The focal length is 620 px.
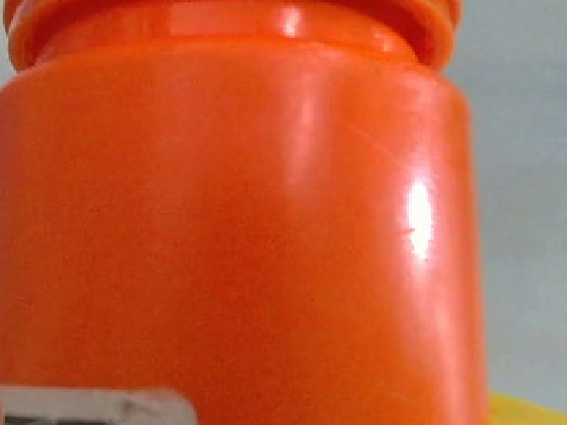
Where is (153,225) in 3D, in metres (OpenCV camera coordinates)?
(-0.011, 0.001, 0.052)

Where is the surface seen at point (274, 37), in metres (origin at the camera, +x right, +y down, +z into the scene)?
(-0.001, -0.016, 0.055)

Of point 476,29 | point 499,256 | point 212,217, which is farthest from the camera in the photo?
point 476,29

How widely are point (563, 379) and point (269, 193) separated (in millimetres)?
284

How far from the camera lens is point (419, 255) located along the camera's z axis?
2.28 inches

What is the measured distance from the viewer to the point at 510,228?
36.4 centimetres

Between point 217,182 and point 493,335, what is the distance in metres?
0.288

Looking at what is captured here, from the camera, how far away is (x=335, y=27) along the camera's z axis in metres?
0.061

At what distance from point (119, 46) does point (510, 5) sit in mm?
565

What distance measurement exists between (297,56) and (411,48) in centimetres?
2.2

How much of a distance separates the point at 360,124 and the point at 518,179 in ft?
1.193

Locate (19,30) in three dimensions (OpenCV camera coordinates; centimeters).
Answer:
(-2.8, -2.0, 6.3)

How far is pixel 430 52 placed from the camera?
7.3cm

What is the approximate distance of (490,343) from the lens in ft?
1.019

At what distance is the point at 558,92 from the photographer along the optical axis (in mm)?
455

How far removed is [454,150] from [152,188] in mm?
30

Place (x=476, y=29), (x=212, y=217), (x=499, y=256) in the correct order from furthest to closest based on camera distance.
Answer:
(x=476, y=29), (x=499, y=256), (x=212, y=217)

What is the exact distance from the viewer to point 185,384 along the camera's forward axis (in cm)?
5.1

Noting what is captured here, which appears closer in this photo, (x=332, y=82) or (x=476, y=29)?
(x=332, y=82)

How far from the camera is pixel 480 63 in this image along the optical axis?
487 millimetres

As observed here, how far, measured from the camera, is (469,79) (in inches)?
18.56

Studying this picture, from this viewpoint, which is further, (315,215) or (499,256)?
(499,256)
